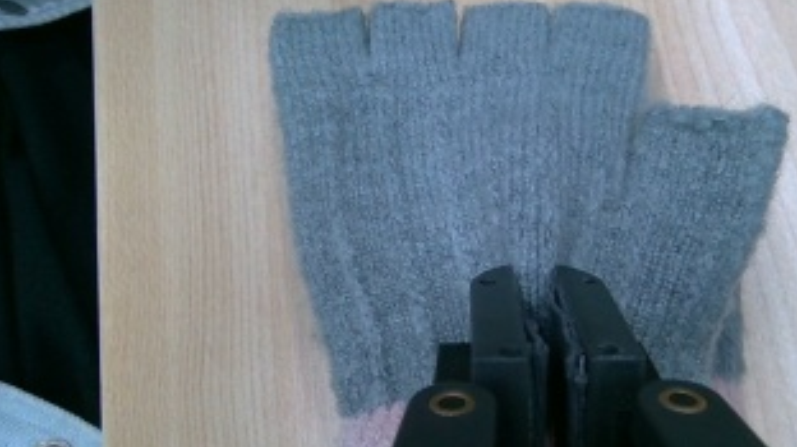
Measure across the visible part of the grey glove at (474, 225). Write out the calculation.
True size: about 10.0 cm
Edge pixels: (298, 248), (772, 187)
Size in the image = sqrt((772 - 298)^2 + (248 - 187)^2) = 478 px
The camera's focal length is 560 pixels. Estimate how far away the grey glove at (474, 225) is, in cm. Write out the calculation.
Depth = focal length * true size / size in the image = 560 * 10.0 / 478 = 11.7 cm
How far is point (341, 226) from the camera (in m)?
0.118
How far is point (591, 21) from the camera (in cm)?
13.3
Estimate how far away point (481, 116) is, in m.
0.123
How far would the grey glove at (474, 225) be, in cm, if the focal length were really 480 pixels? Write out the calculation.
Depth = focal length * true size / size in the image = 480 * 10.0 / 478 = 10.0 cm
